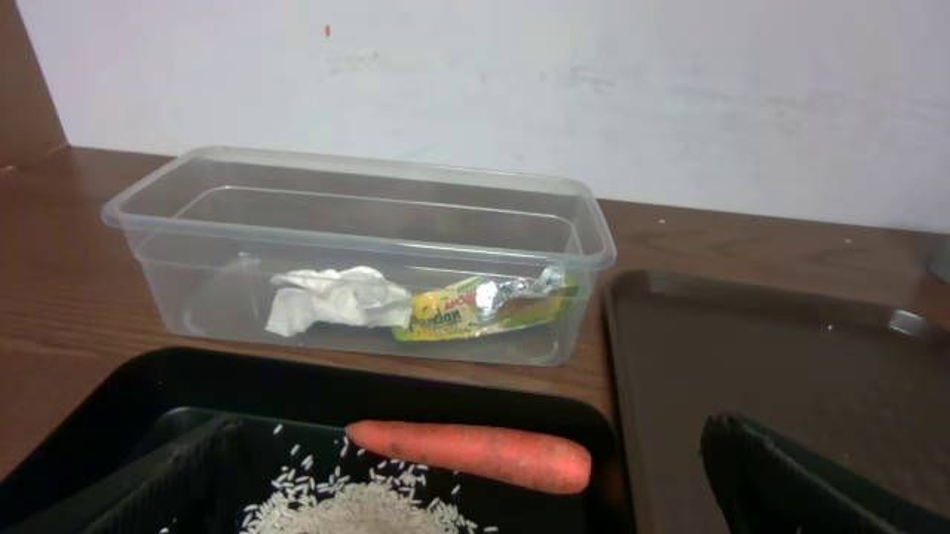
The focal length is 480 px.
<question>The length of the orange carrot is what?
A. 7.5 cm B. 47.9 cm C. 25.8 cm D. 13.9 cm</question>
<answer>D</answer>
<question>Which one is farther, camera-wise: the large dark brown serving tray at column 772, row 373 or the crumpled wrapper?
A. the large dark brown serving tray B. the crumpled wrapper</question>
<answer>A</answer>
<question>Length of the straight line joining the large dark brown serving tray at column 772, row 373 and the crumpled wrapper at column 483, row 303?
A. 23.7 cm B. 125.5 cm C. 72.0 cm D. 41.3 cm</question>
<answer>A</answer>
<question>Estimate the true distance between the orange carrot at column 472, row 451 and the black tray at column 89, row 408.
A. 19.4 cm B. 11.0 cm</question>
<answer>A</answer>
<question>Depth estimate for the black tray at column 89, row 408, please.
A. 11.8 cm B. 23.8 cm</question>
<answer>B</answer>
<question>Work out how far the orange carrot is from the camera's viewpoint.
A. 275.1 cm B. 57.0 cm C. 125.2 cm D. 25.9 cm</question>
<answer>D</answer>
